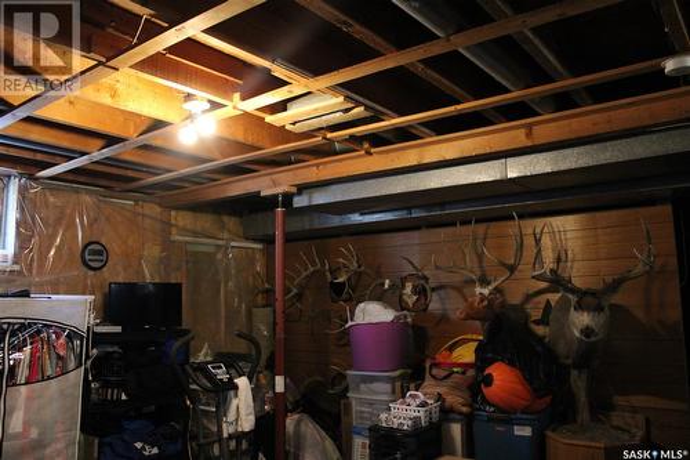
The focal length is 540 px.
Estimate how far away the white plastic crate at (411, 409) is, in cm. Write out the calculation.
Edges: (389, 404), (439, 417)
Physical span ≈ 36.7 cm
Span in the image = √((439 - 389)² + (417 - 404)²) = 52 px
Distance = focal length × physical span / span in the image = 540 × 36.7 / 52 = 381.1 cm
